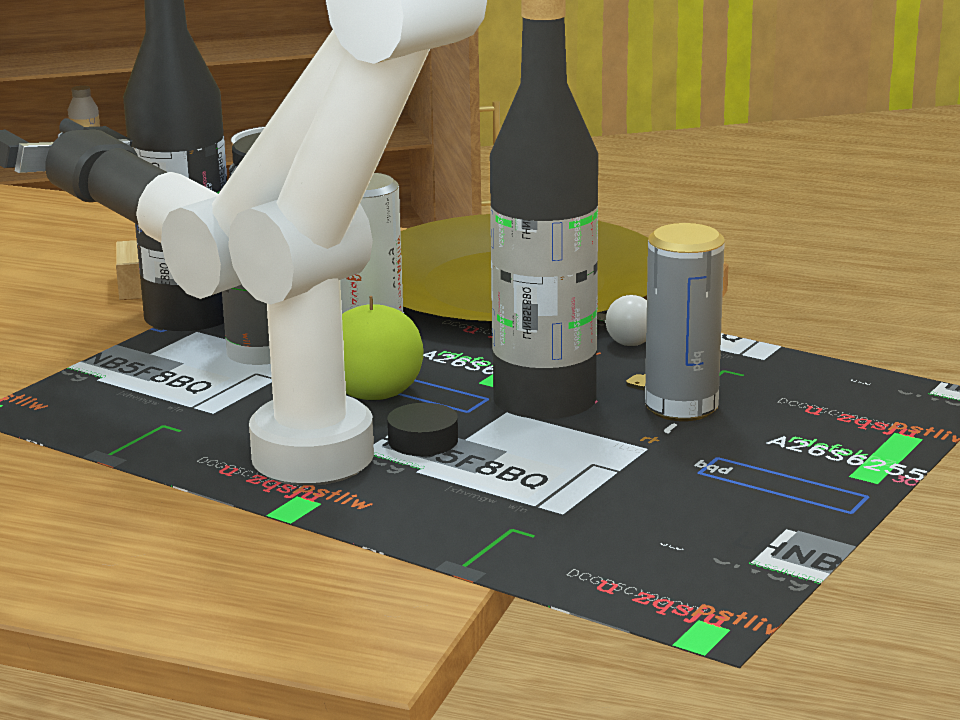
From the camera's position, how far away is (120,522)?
1.21m

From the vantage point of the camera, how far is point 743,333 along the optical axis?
10.610ft

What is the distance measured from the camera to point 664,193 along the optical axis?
3957mm

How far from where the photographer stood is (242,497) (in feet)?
4.05

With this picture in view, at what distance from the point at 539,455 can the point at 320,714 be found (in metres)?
0.31

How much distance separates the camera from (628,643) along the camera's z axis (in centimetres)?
231.3

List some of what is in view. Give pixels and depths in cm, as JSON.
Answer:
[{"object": "can", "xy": [684, 321], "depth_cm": 129.8}, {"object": "bottle", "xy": [544, 234], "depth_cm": 128.5}]

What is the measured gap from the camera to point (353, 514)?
1.21 m

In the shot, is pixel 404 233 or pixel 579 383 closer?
pixel 579 383

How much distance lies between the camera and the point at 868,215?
3.80m

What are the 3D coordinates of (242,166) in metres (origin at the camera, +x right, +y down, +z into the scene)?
(-0.155, -0.126, 1.218)

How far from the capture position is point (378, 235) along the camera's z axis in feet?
4.64

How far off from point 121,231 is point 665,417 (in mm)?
641

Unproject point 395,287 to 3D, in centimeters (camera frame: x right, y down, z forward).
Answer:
(-6.5, -5.6, 144.2)

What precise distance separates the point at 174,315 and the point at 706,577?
0.56 metres

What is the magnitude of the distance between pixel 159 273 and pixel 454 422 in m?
0.33

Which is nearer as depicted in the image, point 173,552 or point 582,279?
point 173,552

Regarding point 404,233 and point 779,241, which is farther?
point 779,241
